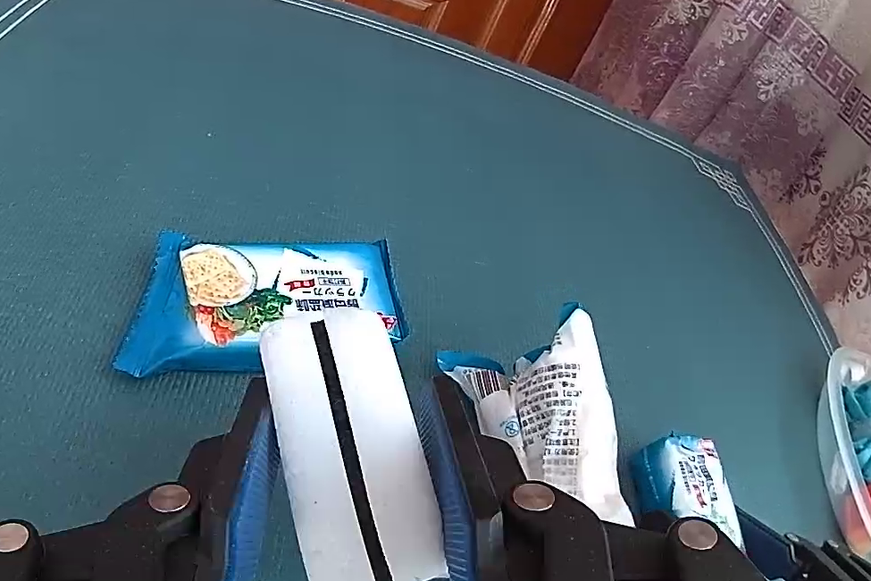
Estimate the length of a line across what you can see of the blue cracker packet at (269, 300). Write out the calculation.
Real size ~ 9.6 cm
Edge pixels: (141, 304), (397, 298)
Apparent size = sqrt((397 - 141)**2 + (304 - 298)**2) = 256 px
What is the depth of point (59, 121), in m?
0.247
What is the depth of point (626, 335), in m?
0.277
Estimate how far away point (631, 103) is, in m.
0.594
